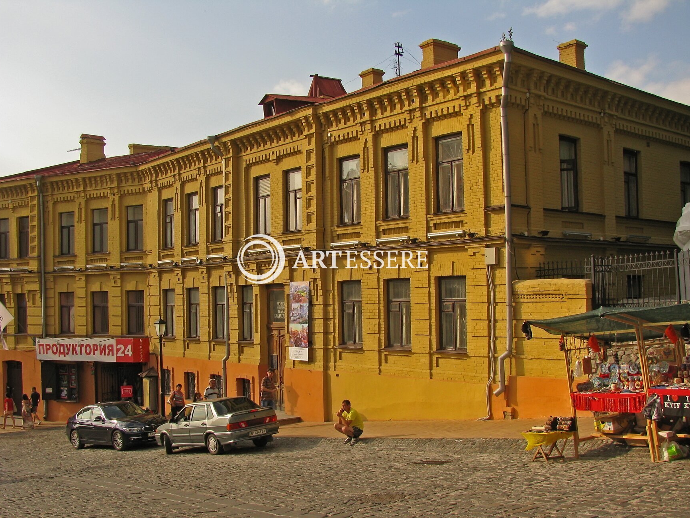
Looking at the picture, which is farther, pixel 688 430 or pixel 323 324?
pixel 323 324

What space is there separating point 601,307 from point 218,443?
9942 mm

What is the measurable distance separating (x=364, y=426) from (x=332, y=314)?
385 cm

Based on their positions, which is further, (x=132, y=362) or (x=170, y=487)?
(x=132, y=362)

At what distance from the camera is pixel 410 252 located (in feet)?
65.7

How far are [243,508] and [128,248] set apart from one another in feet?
73.0

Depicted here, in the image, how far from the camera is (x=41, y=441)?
25855 mm

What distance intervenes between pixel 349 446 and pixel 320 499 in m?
5.31

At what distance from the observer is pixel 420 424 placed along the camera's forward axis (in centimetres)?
1886

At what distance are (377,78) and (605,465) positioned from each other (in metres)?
14.8

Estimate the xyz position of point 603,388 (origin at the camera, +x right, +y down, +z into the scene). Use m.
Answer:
(4.61, 2.32, 13.23)

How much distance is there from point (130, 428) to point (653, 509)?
51.3ft

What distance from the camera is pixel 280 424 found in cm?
2295

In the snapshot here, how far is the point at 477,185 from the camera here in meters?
18.4

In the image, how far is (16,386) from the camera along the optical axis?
3484 cm

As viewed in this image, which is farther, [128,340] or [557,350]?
[128,340]

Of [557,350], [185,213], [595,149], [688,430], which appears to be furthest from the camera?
[185,213]

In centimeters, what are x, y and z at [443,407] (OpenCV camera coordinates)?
(258, 387, 1925)

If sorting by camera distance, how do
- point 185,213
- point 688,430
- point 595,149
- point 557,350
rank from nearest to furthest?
point 688,430, point 557,350, point 595,149, point 185,213

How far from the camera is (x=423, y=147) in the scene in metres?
19.7

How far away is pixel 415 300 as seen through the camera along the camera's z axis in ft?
65.5

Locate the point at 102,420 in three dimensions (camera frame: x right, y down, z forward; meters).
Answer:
(-7.25, 4.84, 21.96)

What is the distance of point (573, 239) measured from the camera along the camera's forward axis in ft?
62.4
